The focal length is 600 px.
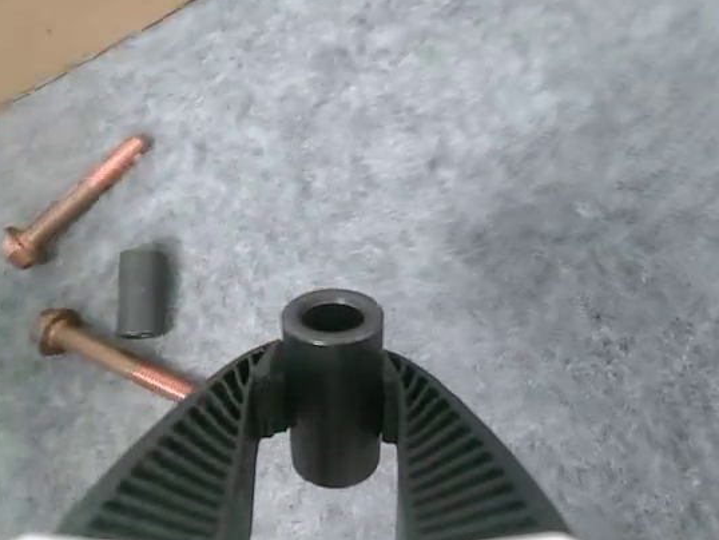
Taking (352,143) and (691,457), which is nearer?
(691,457)

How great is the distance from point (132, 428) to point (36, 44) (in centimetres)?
17.2

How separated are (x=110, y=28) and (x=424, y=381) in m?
0.241

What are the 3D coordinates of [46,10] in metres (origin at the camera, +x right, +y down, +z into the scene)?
(-0.130, -0.108, 0.253)

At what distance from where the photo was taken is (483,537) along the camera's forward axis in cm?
7.9

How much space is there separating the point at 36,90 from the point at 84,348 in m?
0.134

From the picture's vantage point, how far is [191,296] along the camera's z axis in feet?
0.808

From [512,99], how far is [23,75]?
220 mm

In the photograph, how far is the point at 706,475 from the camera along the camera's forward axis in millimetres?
191

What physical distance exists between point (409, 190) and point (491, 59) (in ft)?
0.204

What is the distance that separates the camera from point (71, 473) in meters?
0.241

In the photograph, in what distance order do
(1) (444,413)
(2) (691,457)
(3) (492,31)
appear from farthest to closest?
(3) (492,31) > (2) (691,457) > (1) (444,413)

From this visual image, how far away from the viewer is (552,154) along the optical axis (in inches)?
8.86

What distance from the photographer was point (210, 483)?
0.290 feet

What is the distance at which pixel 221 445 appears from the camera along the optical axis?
96 millimetres

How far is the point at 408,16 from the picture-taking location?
0.252 metres

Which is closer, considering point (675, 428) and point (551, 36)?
point (675, 428)

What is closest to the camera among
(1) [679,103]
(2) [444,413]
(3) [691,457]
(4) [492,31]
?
(2) [444,413]

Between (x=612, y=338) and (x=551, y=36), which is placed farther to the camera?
(x=551, y=36)

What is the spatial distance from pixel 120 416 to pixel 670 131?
23.5 cm

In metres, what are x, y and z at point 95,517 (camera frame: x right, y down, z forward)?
(-0.034, 0.032, 0.079)

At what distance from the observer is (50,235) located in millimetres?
259

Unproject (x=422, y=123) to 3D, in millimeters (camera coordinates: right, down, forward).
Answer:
(25, -58, 239)
